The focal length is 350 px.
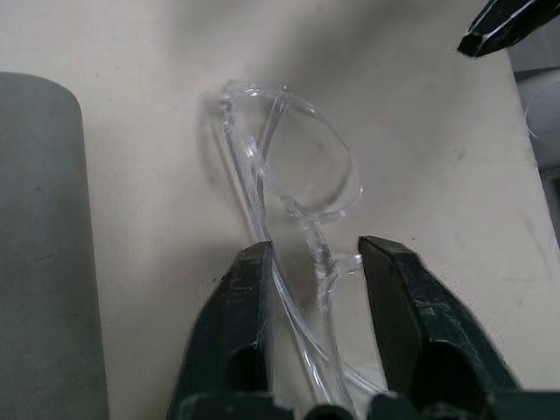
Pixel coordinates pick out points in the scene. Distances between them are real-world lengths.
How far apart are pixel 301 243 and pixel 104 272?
62mm

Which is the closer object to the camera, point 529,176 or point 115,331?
point 115,331

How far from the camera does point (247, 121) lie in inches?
4.96

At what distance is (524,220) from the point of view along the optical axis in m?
0.130

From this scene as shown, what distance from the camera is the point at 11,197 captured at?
0.095 metres

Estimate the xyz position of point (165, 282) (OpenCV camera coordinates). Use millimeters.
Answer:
(-36, 22, 107)

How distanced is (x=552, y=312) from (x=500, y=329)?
0.022m

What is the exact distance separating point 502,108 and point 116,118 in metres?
0.151

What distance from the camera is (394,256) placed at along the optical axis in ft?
0.277

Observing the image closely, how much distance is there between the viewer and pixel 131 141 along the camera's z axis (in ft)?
0.387

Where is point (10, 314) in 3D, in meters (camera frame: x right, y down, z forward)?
(-0.069, 0.026, 0.087)

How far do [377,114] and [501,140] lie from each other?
0.053 metres

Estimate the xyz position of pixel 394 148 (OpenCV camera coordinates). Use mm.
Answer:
(43, -24, 130)

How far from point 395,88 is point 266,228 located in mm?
77

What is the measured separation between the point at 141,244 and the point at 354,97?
0.310 feet

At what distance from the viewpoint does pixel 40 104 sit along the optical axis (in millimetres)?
105

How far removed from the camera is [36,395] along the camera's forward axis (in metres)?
0.083

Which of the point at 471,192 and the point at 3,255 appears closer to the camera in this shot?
the point at 3,255

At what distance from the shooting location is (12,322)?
87 mm

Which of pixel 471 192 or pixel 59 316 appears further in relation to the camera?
pixel 471 192

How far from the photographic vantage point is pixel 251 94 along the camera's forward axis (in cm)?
12.9
